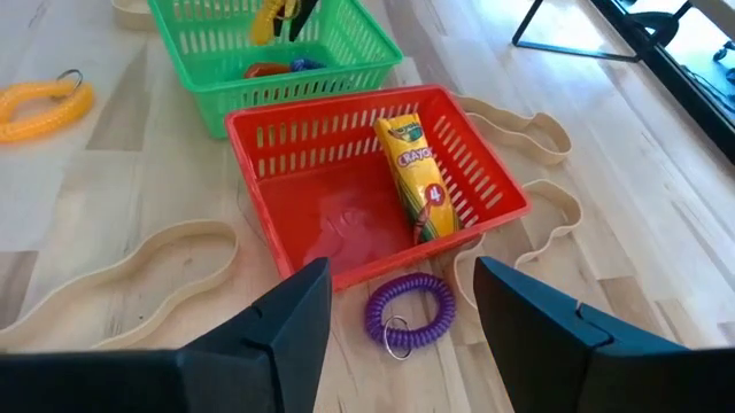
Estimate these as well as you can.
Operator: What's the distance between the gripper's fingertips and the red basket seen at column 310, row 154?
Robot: 6.4 in.
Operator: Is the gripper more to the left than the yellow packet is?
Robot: Yes.
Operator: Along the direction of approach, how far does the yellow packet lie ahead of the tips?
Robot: 5.4 in.
